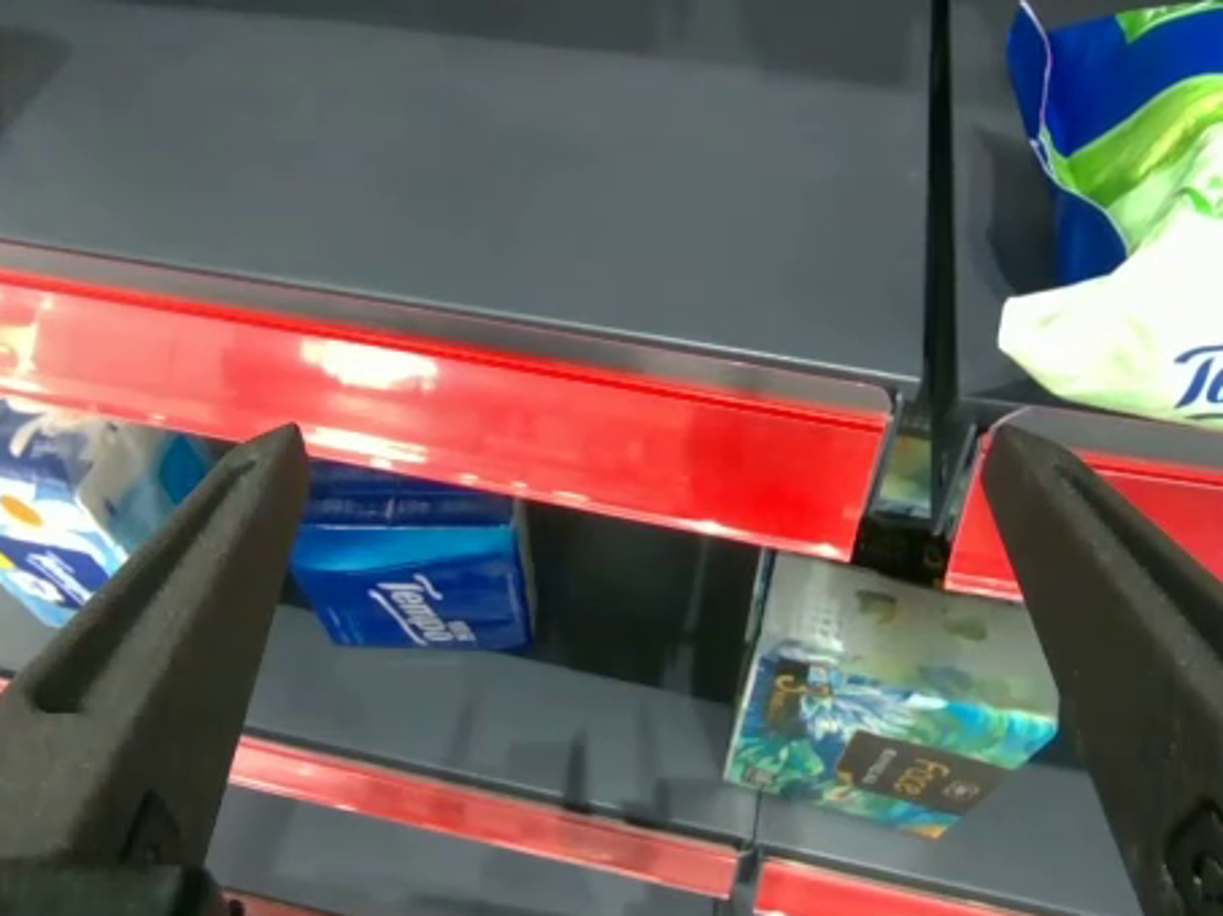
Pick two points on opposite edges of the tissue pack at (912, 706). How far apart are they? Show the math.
Physical span ≈ 13.9 cm
Opposite edges: (751, 668), (1048, 739)
Apparent span = √((1048 − 751)² + (739 − 668)²) = 305 px
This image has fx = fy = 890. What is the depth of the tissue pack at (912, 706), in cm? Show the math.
Distance = focal length × physical span ÷ apparent span = 890 × 13.9 ÷ 305 = 40.6 cm
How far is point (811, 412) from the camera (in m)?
0.216
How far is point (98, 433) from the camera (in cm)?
48.9
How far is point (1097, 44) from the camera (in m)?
0.222
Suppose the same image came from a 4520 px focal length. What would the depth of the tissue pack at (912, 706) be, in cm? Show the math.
Distance = focal length × physical span ÷ apparent span = 4520 × 13.9 ÷ 305 = 206.0 cm
